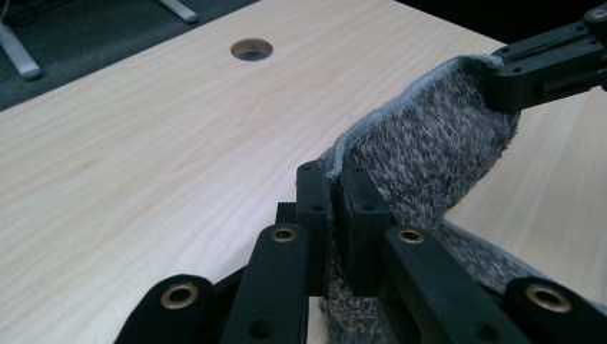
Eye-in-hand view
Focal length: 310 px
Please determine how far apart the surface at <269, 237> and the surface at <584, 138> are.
Approximately 14.8 inches.

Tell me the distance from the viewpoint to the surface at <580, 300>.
Approximately 2.2 inches.

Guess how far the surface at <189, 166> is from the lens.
Approximately 10.2 inches.

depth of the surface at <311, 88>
Approximately 13.1 inches.

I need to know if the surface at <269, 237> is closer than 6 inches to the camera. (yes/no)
Yes.

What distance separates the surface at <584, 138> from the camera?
Approximately 12.1 inches.

